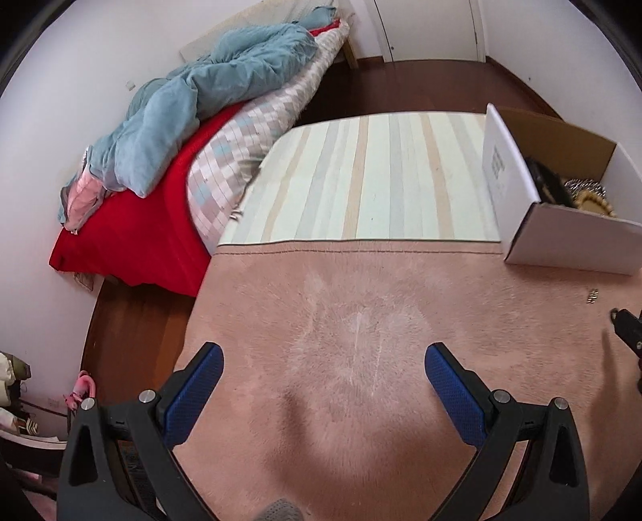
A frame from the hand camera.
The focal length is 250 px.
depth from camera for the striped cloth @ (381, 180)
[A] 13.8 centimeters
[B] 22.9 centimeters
[B] 22.9 centimeters
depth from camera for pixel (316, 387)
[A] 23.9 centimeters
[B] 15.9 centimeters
[B] 15.9 centimeters
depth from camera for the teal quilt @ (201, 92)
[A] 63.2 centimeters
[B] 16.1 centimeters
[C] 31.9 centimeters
[C] 31.9 centimeters
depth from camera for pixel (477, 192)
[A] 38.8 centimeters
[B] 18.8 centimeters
[B] 18.8 centimeters
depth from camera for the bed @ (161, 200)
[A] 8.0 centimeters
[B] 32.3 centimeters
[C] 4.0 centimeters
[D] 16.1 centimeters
[B] 32.3 centimeters
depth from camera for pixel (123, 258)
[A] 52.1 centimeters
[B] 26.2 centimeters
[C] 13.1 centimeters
[A] 52.1 centimeters
